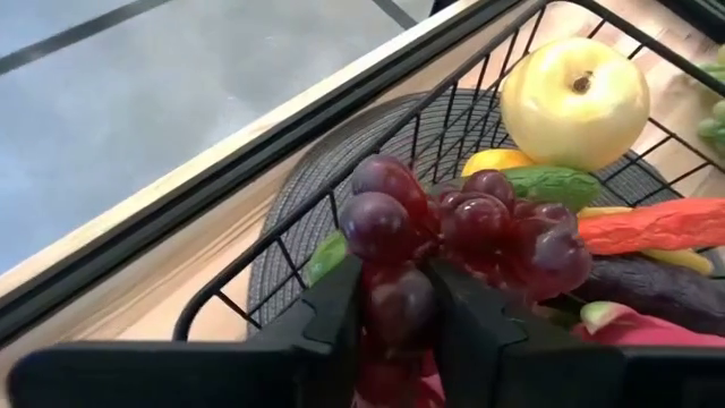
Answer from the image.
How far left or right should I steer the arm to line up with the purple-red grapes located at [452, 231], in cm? right 1.4 cm
